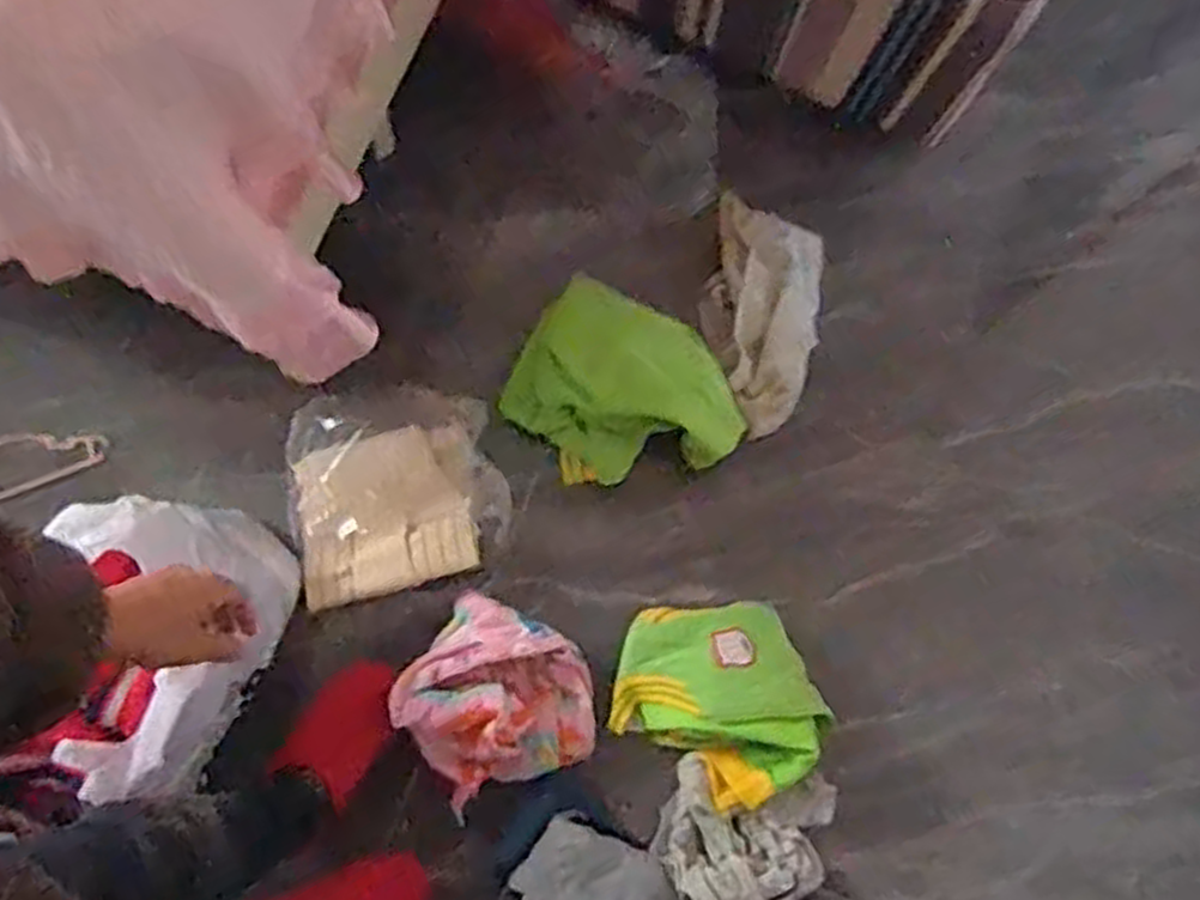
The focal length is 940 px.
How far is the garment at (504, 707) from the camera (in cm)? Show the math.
Edges: (461, 594), (578, 763)
Physical size ~ 26.0 cm
Size in pixels = sqrt((578 - 461)**2 + (763 - 594)**2) = 206 px
Depth = focal length * physical size / size in pixels = 940 * 26.0 / 206 = 118.6 cm
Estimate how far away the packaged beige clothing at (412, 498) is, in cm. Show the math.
Edges: (288, 495), (511, 495)
Physical size ~ 30.4 cm
Size in pixels = 511 - 288 = 223 px
Depth = focal length * physical size / size in pixels = 940 * 30.4 / 223 = 128.1 cm
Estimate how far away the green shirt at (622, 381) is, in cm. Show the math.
Edges: (522, 347), (734, 452)
Physical size ~ 33.2 cm
Size in pixels = sqrt((734 - 522)**2 + (452 - 347)**2) = 237 px
Depth = focal length * physical size / size in pixels = 940 * 33.2 / 237 = 131.7 cm
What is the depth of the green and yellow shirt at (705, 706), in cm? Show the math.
Edges: (608, 712), (832, 712)
Physical size ~ 28.9 cm
Size in pixels = 832 - 608 = 224 px
Depth = focal length * physical size / size in pixels = 940 * 28.9 / 224 = 121.3 cm
